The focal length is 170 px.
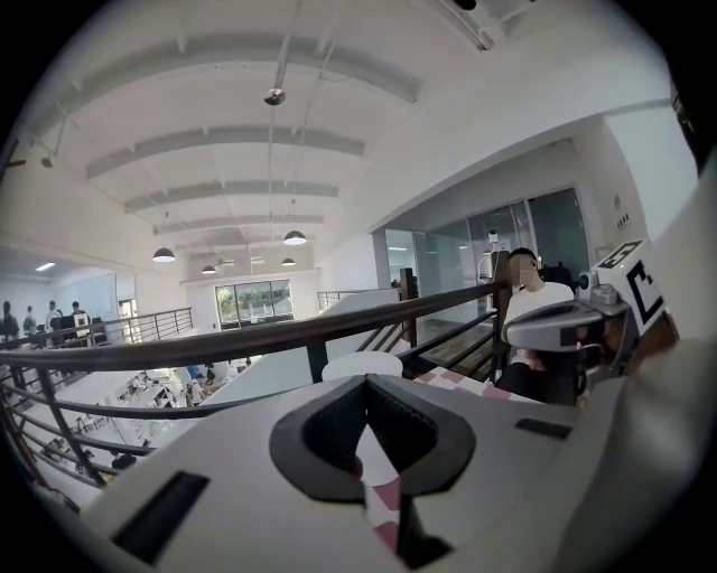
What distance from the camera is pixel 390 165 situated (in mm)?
2346

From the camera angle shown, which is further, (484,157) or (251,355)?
(484,157)

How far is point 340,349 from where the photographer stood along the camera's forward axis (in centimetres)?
210.3

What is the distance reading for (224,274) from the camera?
4612mm

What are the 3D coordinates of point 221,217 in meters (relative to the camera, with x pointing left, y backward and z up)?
(4.033, -3.831, 2.040)

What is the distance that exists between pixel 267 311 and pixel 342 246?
313.4cm

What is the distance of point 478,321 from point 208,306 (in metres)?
6.50

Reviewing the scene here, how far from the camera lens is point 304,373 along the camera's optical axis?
5.974ft

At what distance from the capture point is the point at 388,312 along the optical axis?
24.49 inches

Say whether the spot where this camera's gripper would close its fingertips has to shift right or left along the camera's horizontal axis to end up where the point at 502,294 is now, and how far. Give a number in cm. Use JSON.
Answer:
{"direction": "right", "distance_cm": 118.6}

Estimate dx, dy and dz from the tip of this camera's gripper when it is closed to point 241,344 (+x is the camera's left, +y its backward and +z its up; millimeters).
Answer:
(346, -295, -104)

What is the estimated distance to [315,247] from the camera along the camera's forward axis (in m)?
5.66

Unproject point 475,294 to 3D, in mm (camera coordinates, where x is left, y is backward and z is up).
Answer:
(-710, -935, -41)

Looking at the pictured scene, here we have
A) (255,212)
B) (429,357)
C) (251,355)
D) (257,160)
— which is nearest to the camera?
(251,355)

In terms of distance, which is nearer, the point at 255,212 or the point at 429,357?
the point at 429,357

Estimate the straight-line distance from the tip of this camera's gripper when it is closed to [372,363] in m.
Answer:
0.20

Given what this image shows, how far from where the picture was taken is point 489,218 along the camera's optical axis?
2.86m

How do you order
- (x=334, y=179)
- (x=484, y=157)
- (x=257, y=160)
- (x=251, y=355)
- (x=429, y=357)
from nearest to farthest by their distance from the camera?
(x=251, y=355) < (x=484, y=157) < (x=429, y=357) < (x=257, y=160) < (x=334, y=179)

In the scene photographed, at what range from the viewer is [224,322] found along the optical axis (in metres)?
4.42

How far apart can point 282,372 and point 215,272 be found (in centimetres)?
496.1

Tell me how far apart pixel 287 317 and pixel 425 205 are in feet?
17.08

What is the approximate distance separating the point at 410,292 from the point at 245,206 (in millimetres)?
4640

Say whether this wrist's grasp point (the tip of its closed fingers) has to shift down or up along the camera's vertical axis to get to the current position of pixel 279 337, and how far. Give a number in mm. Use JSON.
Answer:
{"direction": "down", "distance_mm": 89}

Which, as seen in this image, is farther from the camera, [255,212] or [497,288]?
[255,212]

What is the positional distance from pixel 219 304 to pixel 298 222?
3651 mm

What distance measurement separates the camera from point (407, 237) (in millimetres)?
4330

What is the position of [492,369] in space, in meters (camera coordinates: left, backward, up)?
(-1.146, -1.176, -0.717)
